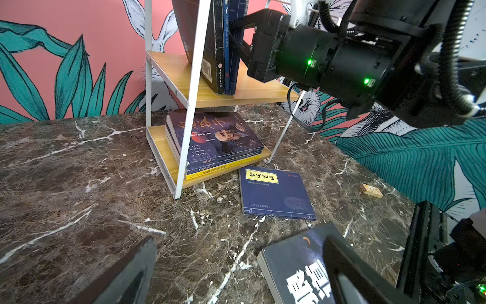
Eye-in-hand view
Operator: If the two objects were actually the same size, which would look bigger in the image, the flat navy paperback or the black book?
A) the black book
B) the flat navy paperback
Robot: A
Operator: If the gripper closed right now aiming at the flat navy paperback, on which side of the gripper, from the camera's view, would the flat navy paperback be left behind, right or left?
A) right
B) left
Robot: A
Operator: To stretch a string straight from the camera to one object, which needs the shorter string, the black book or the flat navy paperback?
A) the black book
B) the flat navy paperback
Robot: A
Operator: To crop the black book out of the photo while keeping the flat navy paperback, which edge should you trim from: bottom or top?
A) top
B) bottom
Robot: A
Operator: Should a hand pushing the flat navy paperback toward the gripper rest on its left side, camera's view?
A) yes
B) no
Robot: B
